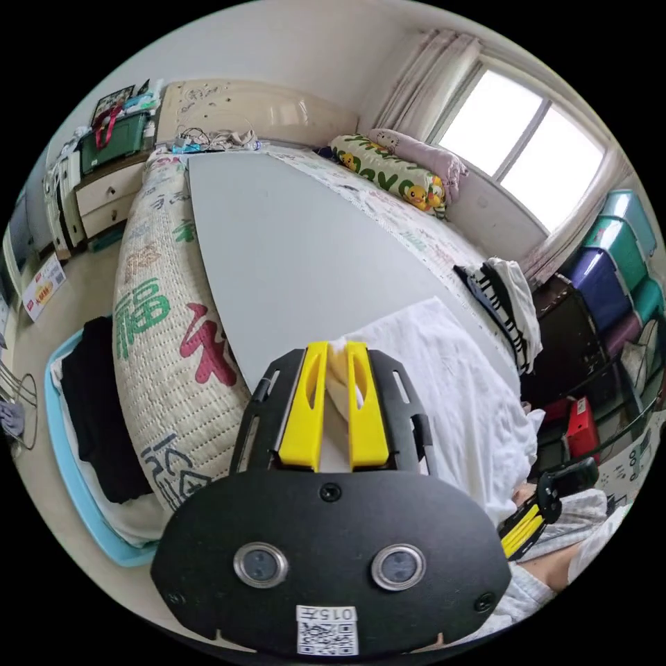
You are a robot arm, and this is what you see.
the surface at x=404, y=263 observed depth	56.3 cm.
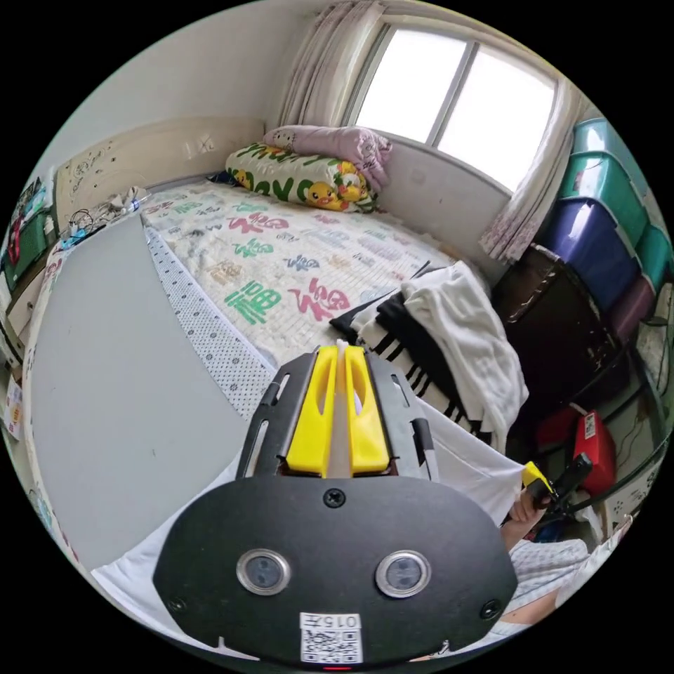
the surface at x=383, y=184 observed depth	158.8 cm.
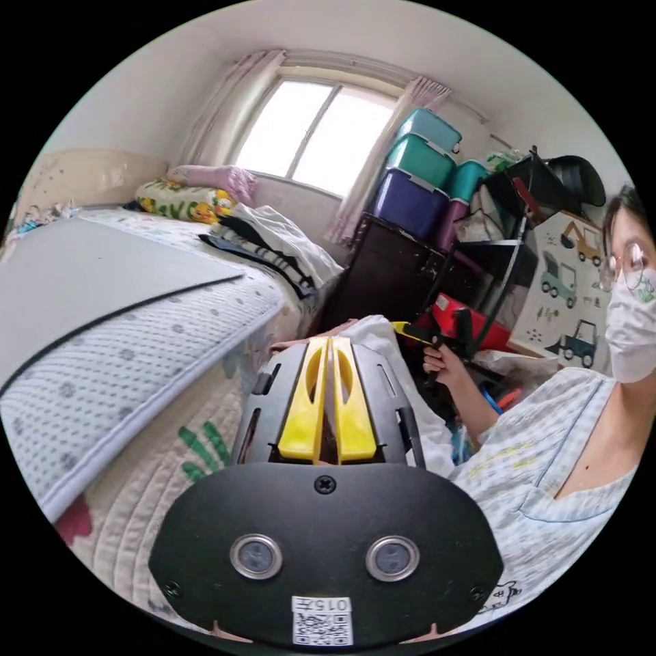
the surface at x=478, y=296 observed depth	152.0 cm.
